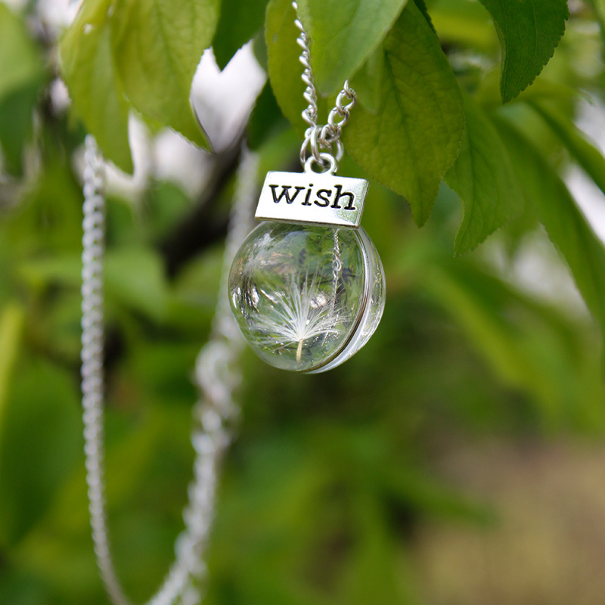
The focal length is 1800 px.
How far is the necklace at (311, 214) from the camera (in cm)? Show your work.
Edges: (297, 16), (297, 371)
Real size ≈ 4.5 cm
Size in pixels = 371 - 16 = 355 px
Distance = focal length · real size / size in pixels = 1800 · 4.5 / 355 = 22.8 cm
